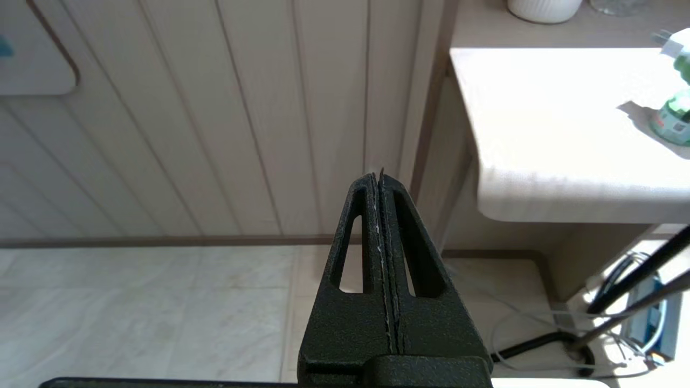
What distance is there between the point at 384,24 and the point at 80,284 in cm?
112.3

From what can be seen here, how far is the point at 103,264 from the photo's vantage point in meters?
1.09

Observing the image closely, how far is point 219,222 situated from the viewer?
1.05m

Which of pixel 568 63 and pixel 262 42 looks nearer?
pixel 568 63

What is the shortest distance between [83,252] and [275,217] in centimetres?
64.6

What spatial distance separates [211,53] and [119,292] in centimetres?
79.0

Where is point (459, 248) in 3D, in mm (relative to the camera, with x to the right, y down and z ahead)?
(353, 164, 1089)

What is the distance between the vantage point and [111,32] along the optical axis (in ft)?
2.03

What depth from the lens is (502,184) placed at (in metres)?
0.34

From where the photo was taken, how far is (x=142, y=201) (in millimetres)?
972

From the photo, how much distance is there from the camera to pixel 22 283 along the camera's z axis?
3.495 feet

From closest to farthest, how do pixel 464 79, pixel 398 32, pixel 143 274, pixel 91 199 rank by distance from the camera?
1. pixel 464 79
2. pixel 398 32
3. pixel 91 199
4. pixel 143 274

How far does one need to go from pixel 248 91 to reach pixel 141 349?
75.3 centimetres

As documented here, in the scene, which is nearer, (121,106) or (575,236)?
(121,106)

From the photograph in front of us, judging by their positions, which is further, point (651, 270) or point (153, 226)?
point (153, 226)

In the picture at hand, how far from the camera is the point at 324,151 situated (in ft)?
2.76

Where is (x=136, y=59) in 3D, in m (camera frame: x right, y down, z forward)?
(-0.391, -0.254, 0.657)

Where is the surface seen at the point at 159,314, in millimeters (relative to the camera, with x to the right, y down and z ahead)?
(-526, 341, 993)

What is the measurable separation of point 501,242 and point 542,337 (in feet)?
0.91

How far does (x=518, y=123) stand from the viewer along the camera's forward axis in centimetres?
36.7

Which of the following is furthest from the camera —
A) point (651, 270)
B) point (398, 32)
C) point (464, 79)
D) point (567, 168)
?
point (651, 270)

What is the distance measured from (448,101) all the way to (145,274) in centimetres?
102.5

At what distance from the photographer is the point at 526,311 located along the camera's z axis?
996mm
